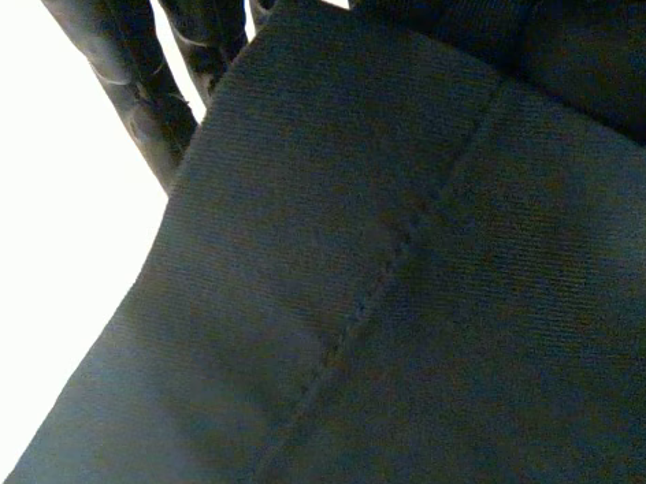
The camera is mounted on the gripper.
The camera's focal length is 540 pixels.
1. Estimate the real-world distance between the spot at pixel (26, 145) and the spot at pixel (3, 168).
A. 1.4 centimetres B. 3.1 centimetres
B.
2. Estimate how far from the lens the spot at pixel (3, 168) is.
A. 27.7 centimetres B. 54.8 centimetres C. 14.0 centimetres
B.
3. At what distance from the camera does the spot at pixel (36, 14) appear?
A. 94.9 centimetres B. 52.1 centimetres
B.
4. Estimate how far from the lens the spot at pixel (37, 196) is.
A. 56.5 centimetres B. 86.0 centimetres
A.
